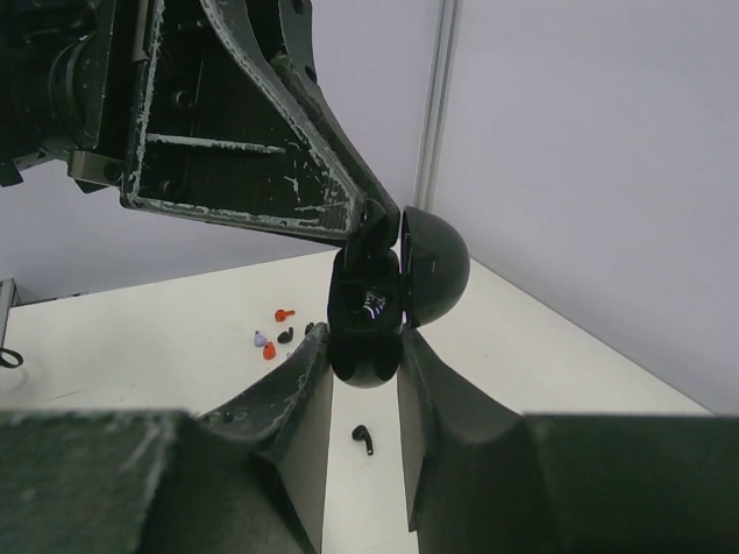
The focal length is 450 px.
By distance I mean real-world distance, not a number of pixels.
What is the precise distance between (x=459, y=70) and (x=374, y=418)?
643 mm

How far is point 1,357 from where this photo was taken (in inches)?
19.53

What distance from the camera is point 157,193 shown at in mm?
152

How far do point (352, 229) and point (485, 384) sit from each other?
45.8 centimetres

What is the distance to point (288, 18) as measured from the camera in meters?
0.172

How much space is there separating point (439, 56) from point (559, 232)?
1.303 feet

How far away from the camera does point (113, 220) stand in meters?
0.697

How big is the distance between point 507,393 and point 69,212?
66.1 cm

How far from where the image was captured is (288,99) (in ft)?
0.455

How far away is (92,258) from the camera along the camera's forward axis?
2.319 feet

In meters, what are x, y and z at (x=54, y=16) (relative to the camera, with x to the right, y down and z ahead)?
(-0.135, -0.111, 0.193)

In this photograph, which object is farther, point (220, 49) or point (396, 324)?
point (220, 49)

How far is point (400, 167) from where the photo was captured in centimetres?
92.0

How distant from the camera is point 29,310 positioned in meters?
0.595

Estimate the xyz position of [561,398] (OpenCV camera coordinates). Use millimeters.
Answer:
(224, 142, 525)

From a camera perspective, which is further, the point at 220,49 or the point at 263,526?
the point at 220,49

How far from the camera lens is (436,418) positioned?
0.248ft

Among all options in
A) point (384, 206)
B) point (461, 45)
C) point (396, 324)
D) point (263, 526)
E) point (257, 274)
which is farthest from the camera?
point (461, 45)

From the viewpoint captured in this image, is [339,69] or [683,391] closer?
[683,391]

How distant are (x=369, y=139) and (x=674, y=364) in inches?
23.99

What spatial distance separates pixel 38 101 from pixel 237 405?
0.204 meters

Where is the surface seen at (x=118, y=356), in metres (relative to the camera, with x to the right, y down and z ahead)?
(-0.295, 0.094, 0.528)

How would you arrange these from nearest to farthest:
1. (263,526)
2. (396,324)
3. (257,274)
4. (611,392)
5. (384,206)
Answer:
(263,526) < (396,324) < (384,206) < (611,392) < (257,274)
